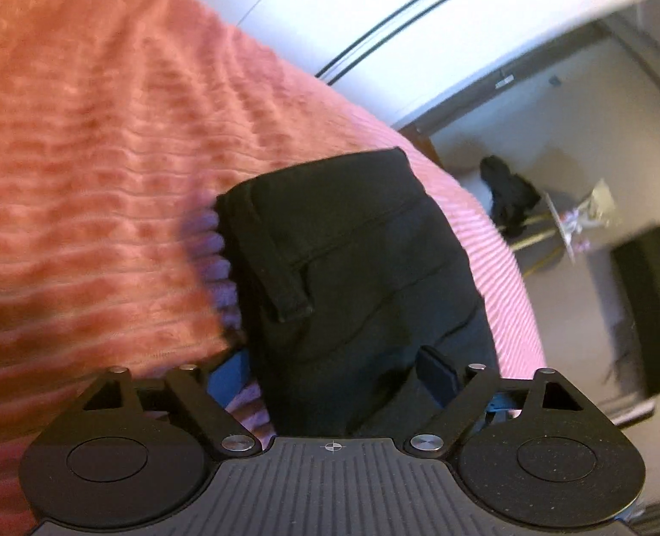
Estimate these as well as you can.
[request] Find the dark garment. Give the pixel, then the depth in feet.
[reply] (506, 195), 6.4 ft
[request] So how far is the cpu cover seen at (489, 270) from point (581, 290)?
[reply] I can't spot any cpu cover.
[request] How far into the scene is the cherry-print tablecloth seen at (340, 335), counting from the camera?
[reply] I can't tell, because I don't see any cherry-print tablecloth.
